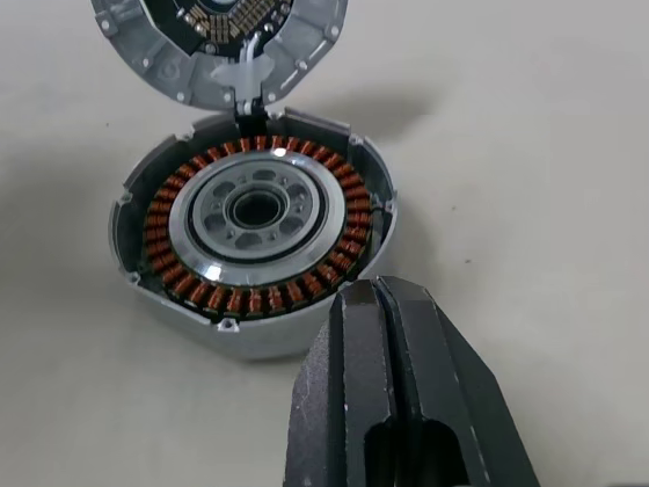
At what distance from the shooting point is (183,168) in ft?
0.559

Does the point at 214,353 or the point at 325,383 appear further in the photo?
the point at 214,353

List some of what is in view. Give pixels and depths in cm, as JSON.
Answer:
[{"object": "motor housing", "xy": [254, 225], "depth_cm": 15.4}]

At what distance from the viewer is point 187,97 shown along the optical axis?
174mm

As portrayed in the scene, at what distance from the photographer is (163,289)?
0.473 feet

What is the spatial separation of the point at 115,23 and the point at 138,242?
0.080 metres

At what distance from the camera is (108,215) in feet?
0.650

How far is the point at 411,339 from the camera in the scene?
0.237 feet

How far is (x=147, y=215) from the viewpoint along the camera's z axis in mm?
160

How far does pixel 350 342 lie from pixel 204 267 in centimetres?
8.3

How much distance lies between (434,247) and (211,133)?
0.096 meters

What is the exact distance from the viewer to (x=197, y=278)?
0.144m

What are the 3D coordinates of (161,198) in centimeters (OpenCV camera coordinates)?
(-5.8, -1.6, 16.3)

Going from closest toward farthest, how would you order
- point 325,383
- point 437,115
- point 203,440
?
1. point 325,383
2. point 203,440
3. point 437,115

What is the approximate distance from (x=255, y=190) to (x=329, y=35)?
6.6cm

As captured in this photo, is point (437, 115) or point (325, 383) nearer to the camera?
point (325, 383)

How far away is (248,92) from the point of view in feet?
0.572

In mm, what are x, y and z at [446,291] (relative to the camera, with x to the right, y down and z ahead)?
(43, 17, 162)
